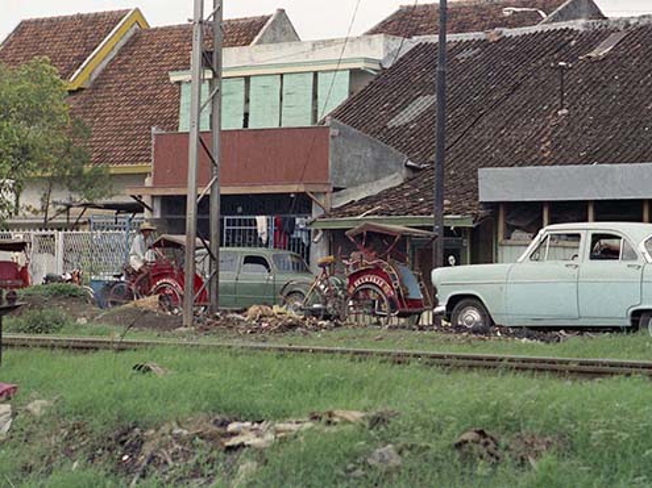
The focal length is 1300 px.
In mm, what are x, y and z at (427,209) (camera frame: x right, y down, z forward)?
(2168, -732, 27941)

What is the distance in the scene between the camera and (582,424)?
8725 millimetres

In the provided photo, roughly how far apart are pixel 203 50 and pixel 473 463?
43.9 ft

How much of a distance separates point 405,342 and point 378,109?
1776 centimetres

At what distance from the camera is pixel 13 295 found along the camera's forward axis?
16733 mm

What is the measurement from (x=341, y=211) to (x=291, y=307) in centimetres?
594

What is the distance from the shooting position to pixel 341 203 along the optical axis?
30608mm

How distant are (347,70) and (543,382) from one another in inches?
971

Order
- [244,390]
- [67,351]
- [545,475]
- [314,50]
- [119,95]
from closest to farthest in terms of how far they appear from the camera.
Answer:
[545,475]
[244,390]
[67,351]
[314,50]
[119,95]

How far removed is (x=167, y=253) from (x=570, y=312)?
11645 mm

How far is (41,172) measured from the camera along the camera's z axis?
3669cm

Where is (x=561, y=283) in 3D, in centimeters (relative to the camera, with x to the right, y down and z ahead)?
(317, 53, 1758)

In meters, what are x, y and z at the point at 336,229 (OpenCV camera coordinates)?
(0.24, -0.33, 29.76)

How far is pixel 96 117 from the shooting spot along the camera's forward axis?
136 feet

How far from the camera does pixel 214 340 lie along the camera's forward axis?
56.4ft

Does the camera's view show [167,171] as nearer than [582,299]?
No

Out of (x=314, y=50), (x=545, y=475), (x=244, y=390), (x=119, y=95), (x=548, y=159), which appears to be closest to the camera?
(x=545, y=475)

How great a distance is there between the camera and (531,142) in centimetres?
2976

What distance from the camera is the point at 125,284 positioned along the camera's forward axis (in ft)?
82.1

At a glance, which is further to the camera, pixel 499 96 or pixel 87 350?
pixel 499 96

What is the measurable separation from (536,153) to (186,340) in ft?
46.8

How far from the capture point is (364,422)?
9179 mm

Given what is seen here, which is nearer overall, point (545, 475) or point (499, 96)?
point (545, 475)
